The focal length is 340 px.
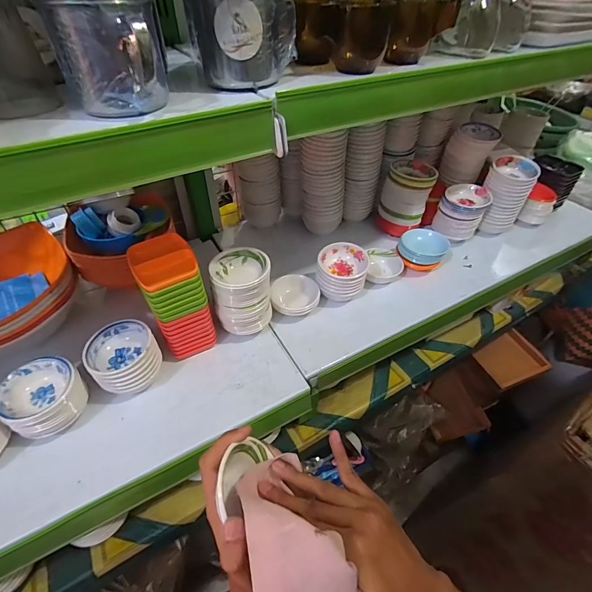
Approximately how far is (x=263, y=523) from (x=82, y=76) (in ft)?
1.20

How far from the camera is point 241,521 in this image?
24.6 cm

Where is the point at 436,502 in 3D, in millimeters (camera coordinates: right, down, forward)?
(472, 694, 1154)

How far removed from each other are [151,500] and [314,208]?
593 millimetres

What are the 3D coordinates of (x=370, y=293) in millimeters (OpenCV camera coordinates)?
(140, -5, 647)

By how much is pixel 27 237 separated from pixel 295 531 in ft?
2.06

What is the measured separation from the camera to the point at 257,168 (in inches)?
27.87

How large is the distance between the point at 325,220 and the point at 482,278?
342 millimetres

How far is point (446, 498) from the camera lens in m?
1.12

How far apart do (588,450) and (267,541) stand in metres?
0.62

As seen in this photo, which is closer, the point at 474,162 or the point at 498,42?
the point at 498,42

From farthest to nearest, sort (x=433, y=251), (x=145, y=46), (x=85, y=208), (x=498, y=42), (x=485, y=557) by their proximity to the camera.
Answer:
(x=485, y=557) > (x=433, y=251) > (x=85, y=208) > (x=498, y=42) > (x=145, y=46)

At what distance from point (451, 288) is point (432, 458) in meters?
0.80

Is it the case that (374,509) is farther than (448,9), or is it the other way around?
(448,9)

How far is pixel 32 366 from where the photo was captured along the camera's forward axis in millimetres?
454

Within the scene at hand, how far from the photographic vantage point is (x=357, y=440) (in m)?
0.86

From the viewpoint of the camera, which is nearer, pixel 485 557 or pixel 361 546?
pixel 361 546

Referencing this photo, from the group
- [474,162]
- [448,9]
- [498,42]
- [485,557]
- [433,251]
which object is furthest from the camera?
[485,557]

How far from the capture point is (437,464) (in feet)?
4.51

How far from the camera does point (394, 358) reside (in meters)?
0.70

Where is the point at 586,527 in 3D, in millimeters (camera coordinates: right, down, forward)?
(528, 421, 625)

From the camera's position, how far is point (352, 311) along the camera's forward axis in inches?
24.48

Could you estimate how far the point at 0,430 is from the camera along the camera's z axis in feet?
1.38
